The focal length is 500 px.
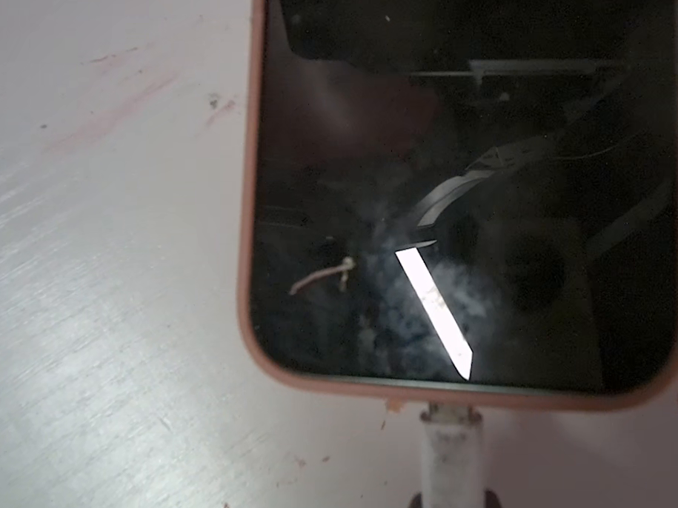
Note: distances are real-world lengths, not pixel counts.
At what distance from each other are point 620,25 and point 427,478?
0.246 ft

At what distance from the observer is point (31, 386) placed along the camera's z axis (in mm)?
135

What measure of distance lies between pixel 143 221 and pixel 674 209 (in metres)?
0.12

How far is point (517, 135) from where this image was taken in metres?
0.07

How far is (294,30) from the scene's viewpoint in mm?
87

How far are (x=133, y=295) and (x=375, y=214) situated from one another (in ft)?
0.26

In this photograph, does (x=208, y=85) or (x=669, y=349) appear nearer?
(x=669, y=349)

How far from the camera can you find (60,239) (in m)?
0.14

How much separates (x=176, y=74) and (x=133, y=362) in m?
0.07

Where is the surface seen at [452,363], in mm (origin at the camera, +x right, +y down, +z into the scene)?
(18, 16, 76)

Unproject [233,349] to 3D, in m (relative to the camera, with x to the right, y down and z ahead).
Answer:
(-0.024, 0.022, 0.134)

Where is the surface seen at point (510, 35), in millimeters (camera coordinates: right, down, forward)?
(28, -33, 76)

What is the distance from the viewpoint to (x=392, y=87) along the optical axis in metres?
0.08

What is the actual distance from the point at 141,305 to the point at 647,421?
0.460 ft

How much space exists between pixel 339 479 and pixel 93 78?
0.369 feet

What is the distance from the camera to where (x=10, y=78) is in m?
0.14

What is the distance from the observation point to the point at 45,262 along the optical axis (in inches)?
5.39

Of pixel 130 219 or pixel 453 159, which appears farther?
pixel 130 219

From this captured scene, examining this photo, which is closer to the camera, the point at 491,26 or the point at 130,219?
the point at 491,26

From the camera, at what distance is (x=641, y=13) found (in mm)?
70

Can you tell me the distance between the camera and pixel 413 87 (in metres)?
0.08
